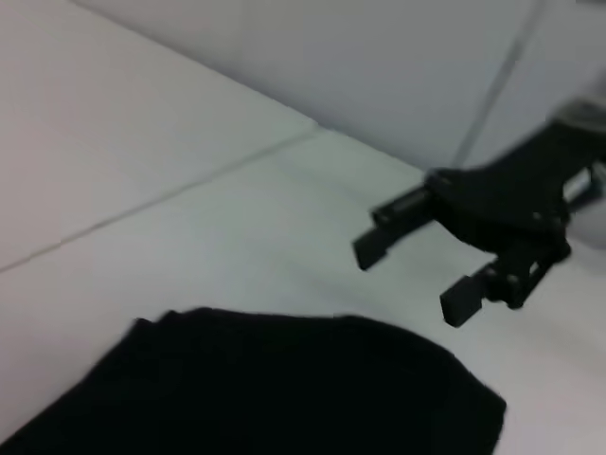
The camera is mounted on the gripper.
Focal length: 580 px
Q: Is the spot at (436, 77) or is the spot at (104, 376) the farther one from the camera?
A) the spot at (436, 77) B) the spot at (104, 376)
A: A)
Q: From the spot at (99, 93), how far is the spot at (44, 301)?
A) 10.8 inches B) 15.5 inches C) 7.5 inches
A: B)
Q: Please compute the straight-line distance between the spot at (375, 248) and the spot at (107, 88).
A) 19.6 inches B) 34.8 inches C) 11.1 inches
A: A)
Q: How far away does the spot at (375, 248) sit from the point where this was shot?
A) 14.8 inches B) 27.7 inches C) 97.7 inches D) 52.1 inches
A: A)
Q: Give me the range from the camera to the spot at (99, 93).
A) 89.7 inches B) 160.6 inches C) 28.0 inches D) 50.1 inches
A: C)
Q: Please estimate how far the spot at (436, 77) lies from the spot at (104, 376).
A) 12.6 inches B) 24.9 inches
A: B)
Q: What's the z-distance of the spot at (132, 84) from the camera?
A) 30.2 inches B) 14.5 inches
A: A)
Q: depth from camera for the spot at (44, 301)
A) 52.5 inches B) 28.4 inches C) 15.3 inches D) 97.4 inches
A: C)
